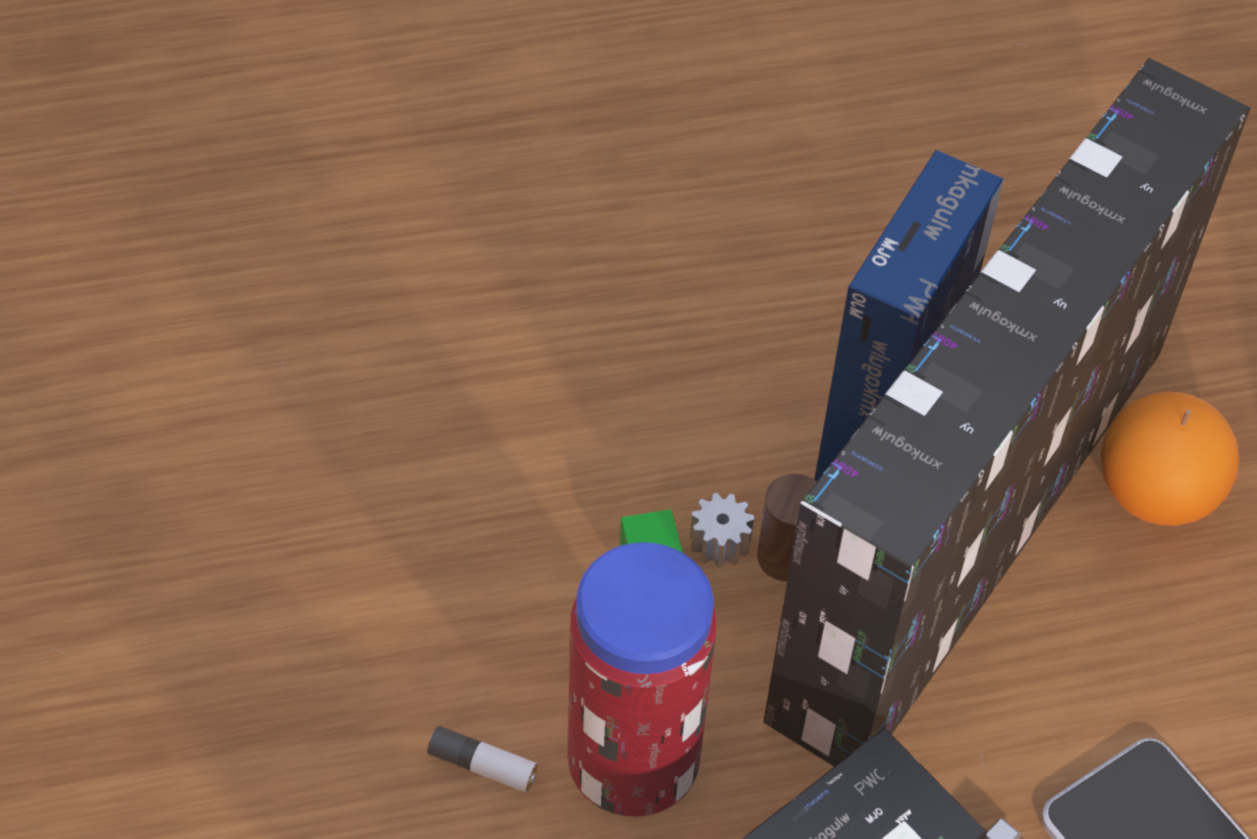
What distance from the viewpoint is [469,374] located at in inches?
47.89

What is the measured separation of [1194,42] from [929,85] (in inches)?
6.39

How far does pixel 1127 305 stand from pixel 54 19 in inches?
25.61

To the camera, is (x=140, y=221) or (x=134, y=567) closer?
(x=134, y=567)

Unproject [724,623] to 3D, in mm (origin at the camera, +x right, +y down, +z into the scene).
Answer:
(46, 99, 1138)

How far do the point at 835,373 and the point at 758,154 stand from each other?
260mm

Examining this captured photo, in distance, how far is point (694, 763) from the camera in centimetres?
106.3

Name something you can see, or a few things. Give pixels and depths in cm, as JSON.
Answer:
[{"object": "jar", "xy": [639, 678], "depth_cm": 96.8}, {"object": "gear", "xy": [721, 530], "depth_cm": 114.3}]

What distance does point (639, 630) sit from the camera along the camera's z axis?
96.1 centimetres

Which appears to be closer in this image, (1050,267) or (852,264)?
(1050,267)

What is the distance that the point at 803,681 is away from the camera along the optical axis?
105.4 centimetres

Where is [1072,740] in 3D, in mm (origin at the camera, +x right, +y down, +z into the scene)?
(210, 151, 1108)

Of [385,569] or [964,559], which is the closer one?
[964,559]

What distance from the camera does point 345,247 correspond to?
1.262 metres

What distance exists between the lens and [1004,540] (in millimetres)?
1100

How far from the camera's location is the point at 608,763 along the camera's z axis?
103.4 centimetres

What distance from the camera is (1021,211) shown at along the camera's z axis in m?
1.290

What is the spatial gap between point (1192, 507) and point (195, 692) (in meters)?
0.487
